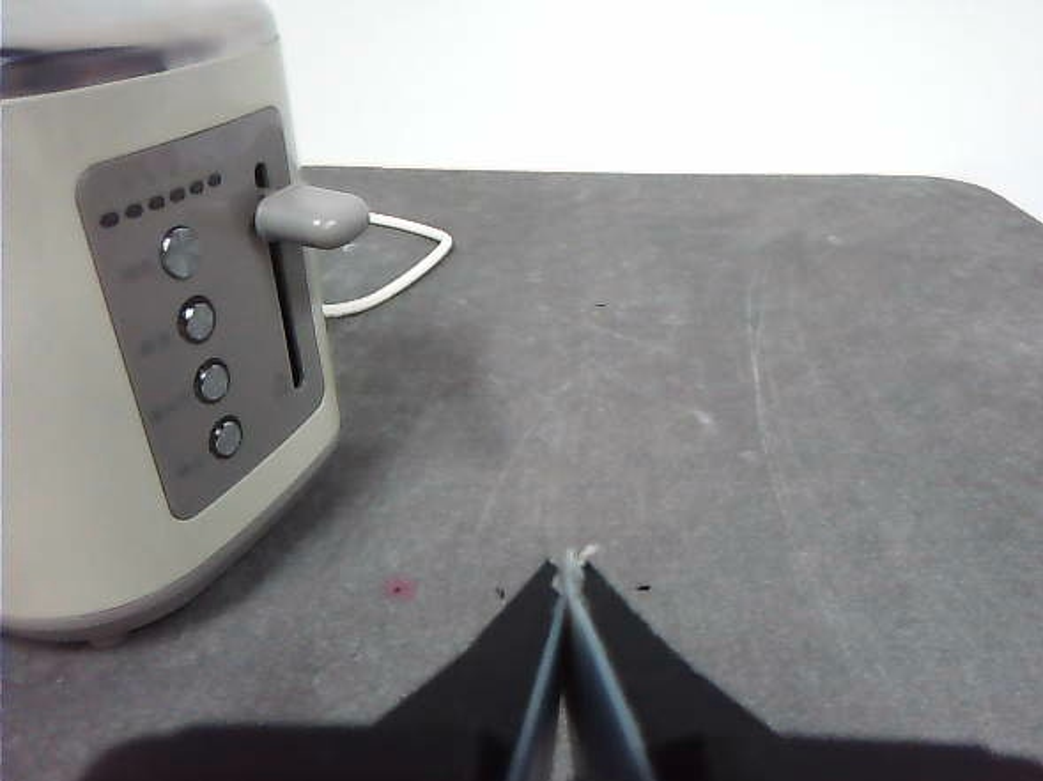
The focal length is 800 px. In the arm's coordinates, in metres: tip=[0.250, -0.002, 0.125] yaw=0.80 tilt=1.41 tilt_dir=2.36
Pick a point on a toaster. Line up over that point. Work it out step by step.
Toaster: pixel (170, 406)
Where the gripper would land: below the picture
Error right in the picture ~ -0.118 m
Error up in the picture ~ 0.101 m
Picture right, in the arm's axes = (cos(yaw), sin(yaw)) = (cos(0.80), sin(0.80)) = (0.697, 0.717)
Picture up, in the arm's axes = (-sin(yaw), cos(yaw)) = (-0.717, 0.697)
Move = error right * picture right + error up * picture up = -0.118 * (0.697, 0.717) + 0.101 * (-0.717, 0.697) = (-0.155, -0.014) m
Goal = tip + move = (0.250, -0.002) + (-0.155, -0.014) = (0.095, -0.016) m
Distance to move = sqrt((-0.155)**2 + (-0.014)**2) = 0.156 m
Already lined up (within 0.02 m)? 0.156 >= 0.02, so no
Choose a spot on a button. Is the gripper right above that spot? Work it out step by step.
Button: pixel (179, 243)
Where the gripper would land: below the picture
Error right in the picture ~ -0.113 m
Error up in the picture ~ 0.118 m
Picture right, in the arm's axes = (cos(yaw), sin(yaw)) = (cos(0.80), sin(0.80)) = (0.697, 0.717)
Picture up, in the arm's axes = (-sin(yaw), cos(yaw)) = (-0.717, 0.697)
Move = error right * picture right + error up * picture up = -0.113 * (0.697, 0.717) + 0.118 * (-0.717, 0.697) = (-0.163, 0.001) m
Goal = tip + move = (0.250, -0.002) + (-0.163, 0.001) = (0.087, -0.001) m
Distance to move = sqrt((-0.163)**2 + 0.001**2) = 0.163 m
Lined up (within 0.02 m)? 0.163 >= 0.02, so no
